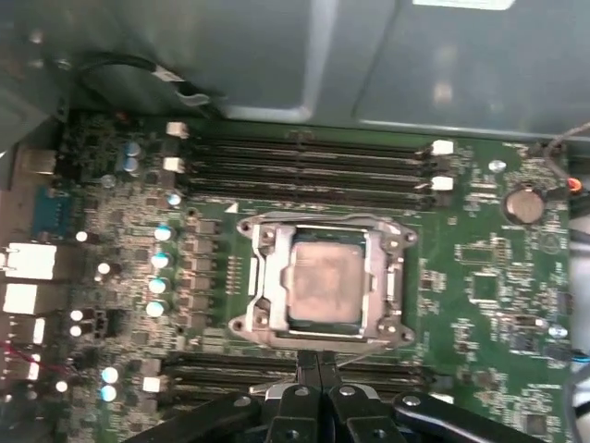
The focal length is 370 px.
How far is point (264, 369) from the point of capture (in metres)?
0.20

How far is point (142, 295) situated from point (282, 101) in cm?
13.3

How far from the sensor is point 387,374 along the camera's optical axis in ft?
0.65

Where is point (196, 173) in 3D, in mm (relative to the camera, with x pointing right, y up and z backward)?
(-56, 27, -209)

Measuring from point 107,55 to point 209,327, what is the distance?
14.3 centimetres

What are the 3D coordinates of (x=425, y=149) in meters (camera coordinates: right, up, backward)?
(0.075, 0.041, -0.212)

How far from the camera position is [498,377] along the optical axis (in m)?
0.20

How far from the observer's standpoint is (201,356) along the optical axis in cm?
19.8

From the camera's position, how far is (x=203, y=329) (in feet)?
0.66

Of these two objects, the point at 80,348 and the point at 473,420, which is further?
the point at 80,348

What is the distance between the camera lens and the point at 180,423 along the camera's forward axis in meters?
0.09

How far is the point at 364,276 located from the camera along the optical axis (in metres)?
0.20

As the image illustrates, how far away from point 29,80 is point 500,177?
9.68 inches

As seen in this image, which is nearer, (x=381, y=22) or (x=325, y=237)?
(x=381, y=22)

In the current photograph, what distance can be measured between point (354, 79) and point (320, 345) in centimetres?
13.8

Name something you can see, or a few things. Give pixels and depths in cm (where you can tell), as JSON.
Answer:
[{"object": "thin metal lever wire", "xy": [352, 359]}, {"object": "silvery cpu cover", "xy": [264, 278], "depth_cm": 20.2}]

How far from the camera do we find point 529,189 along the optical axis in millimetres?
210

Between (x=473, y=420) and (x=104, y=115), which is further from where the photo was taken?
(x=104, y=115)
